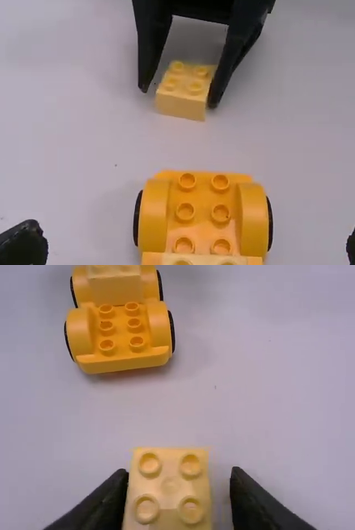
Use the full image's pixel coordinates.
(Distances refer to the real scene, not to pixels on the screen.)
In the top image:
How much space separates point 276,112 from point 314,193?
0.064m

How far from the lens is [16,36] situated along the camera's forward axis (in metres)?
0.277

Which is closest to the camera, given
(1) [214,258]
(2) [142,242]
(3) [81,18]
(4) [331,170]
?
(1) [214,258]

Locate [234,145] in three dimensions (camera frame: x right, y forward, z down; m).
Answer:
(0.036, 0.198, 0.008)

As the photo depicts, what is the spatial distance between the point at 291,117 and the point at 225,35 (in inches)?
4.17

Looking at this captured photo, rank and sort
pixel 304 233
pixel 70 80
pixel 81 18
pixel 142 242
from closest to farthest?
pixel 142 242, pixel 304 233, pixel 70 80, pixel 81 18

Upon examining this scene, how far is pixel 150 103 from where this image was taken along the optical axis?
8.77 inches

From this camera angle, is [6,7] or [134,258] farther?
[6,7]

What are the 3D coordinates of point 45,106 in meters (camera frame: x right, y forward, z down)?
(-0.091, 0.222, -0.018)

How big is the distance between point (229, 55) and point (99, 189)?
0.111 metres

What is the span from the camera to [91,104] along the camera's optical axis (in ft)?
0.731

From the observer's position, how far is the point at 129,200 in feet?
0.574

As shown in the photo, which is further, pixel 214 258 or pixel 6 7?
pixel 6 7

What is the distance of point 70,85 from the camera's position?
235 mm

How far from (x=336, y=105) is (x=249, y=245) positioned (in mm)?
136

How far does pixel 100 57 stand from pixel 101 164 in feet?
0.345

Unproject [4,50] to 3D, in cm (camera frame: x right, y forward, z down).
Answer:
(-14.3, 26.4, -6.8)

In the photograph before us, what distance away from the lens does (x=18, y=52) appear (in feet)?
0.861

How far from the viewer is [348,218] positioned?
0.165m

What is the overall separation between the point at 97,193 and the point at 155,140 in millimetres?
48

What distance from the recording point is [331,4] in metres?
0.310

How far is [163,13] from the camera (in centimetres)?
21.8

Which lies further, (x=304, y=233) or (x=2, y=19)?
(x=2, y=19)
